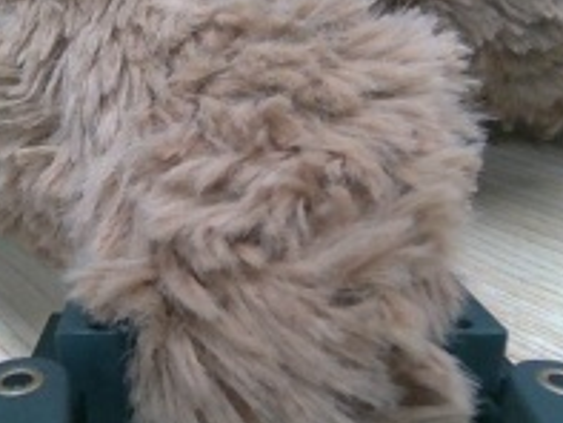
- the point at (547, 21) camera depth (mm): 151
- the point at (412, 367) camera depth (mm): 68
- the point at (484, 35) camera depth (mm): 154
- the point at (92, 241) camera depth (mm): 73
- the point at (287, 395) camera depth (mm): 65
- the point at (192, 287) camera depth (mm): 67
